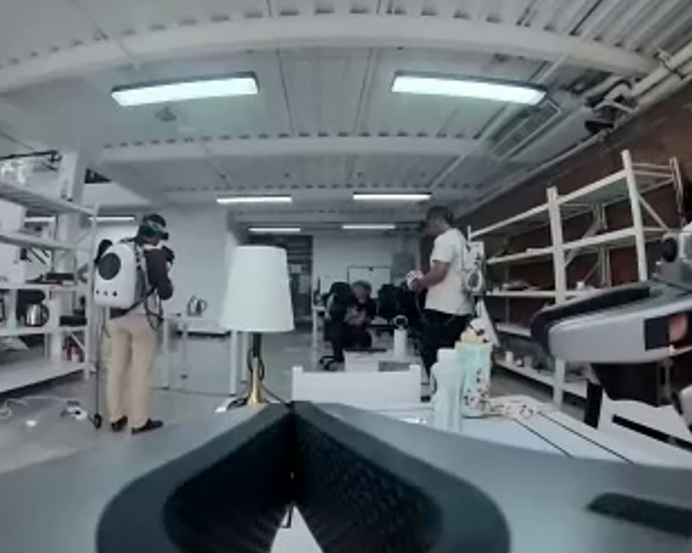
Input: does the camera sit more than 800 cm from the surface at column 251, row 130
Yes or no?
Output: No.
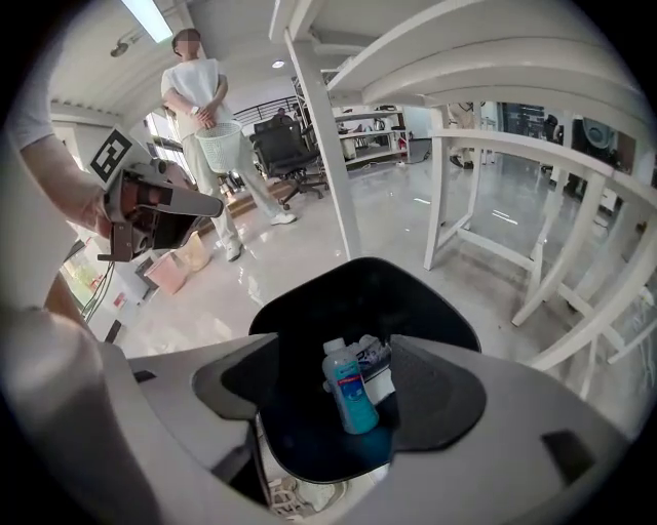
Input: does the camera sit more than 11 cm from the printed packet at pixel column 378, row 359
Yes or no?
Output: Yes.
